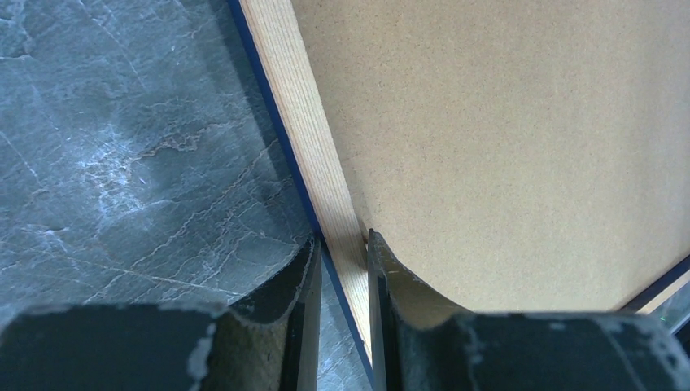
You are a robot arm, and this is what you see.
Which one is less deep in the scene, the spot at (233, 120) or the spot at (512, 78)?
Answer:
the spot at (233, 120)
Which one is less deep in the scene, the spot at (209, 270) or the spot at (657, 97)?
Answer:
the spot at (209, 270)
Which one is less deep in the scene, the spot at (456, 198) or the spot at (281, 172)?
Answer:
the spot at (281, 172)
Depth to the spot at (575, 90), please.
Answer:
19.0 centimetres
